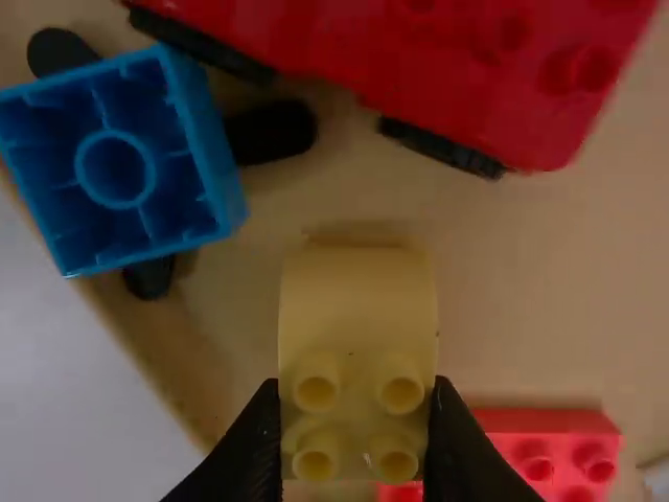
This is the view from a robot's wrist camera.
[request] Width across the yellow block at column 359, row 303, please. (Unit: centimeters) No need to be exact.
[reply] 3 centimeters or so.
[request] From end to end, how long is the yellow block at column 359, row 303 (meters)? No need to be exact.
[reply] I'd guess 0.06 meters.
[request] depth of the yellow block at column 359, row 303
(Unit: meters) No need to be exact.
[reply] Its depth is about 0.08 meters.
